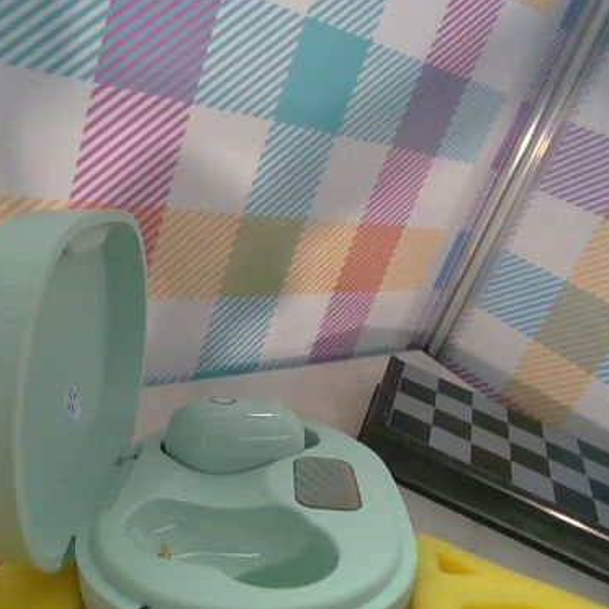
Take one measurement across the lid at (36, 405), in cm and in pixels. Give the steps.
Actual size ~ 3.7 cm
Edge pixels: (22, 562), (54, 211)
Size in the image = sqrt((54 - 22)**2 + (562 - 211)**2) = 352 px
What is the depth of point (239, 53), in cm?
51.0
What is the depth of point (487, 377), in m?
0.91
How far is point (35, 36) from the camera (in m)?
0.41
